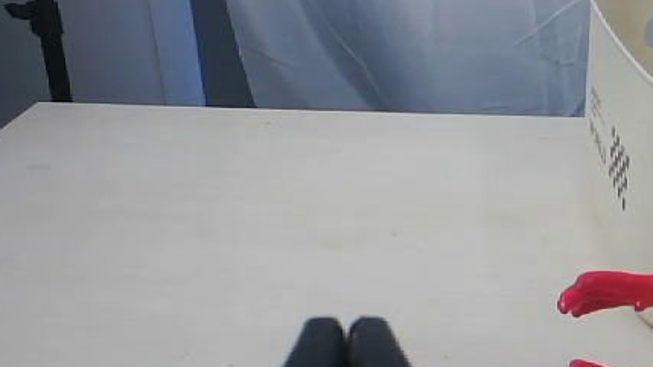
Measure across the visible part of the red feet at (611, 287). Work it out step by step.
True size ≈ 1.7 cm
Opposite edges: (610, 271), (614, 309)
Size in the image = √((614 − 610)² + (309 − 271)²) = 38 px
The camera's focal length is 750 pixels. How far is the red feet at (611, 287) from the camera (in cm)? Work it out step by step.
Depth = focal length × true size ÷ size in the image = 750 × 1.7 ÷ 38 = 33.6 cm
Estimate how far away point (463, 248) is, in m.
0.49
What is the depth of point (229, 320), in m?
0.44
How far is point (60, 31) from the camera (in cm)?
82.8
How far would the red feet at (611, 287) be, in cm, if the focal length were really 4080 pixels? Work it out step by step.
Depth = focal length × true size ÷ size in the image = 4080 × 1.7 ÷ 38 = 182.5 cm
